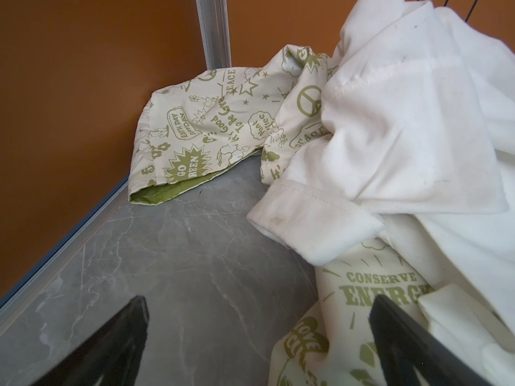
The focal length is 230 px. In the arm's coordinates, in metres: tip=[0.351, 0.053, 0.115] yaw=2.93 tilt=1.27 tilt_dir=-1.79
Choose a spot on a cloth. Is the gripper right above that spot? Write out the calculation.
Cloth: at (450, 145)
Spot straight below the gripper: (258, 362)
Gap right in the picture ≈ 0.117 m
Gap up in the picture ≈ 0.079 m
Picture right, in the arm's axes = (cos(yaw), sin(yaw)) = (cos(2.93), sin(2.93)) = (-0.978, 0.210)
Picture up, in the arm's axes = (-sin(yaw), cos(yaw)) = (-0.210, -0.978)
Move = gap right · picture right + gap up · picture up = 0.117 · (-0.978, 0.210) + 0.079 · (-0.210, -0.978) = (-0.131, -0.053) m
Target = tip + move = (0.351, 0.053) + (-0.131, -0.053) = (0.220, 0.000) m
Length of the move = √((-0.131)² + (-0.053)²) = 0.141 m
Lined up (within 0.02 m)? 0.141 ≥ 0.02, so no
